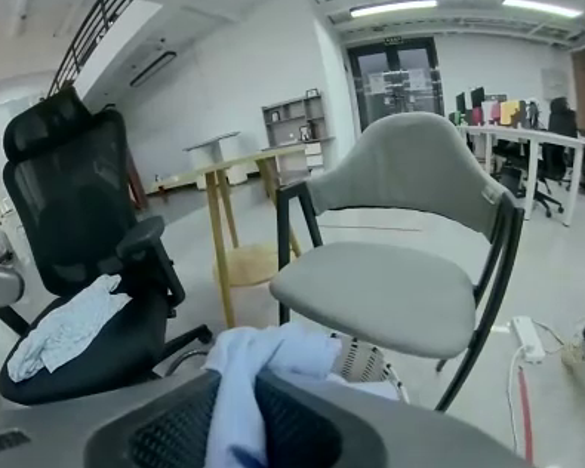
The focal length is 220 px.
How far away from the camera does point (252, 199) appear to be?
2.927 metres

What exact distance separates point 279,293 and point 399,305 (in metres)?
0.243

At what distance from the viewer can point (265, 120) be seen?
3040 millimetres

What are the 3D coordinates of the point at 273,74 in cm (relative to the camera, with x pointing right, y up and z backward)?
(-17.7, 216.2, -276.1)

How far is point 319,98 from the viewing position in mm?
2701

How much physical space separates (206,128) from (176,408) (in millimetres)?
4006

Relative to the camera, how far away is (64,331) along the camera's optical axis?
32.1 cm

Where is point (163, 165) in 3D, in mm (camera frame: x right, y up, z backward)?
(-2512, 1462, -3958)

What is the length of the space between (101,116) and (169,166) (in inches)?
155.25

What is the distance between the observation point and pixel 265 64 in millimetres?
2722

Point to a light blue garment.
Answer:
(234, 459)

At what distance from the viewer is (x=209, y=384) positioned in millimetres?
81

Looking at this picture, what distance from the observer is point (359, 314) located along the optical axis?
384 mm

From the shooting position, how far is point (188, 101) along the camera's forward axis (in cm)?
325.5

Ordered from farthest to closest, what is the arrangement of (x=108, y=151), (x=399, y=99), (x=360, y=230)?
(x=399, y=99), (x=360, y=230), (x=108, y=151)

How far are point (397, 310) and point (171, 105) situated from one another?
448.5 cm

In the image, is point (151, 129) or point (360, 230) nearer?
point (360, 230)

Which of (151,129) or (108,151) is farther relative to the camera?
(151,129)
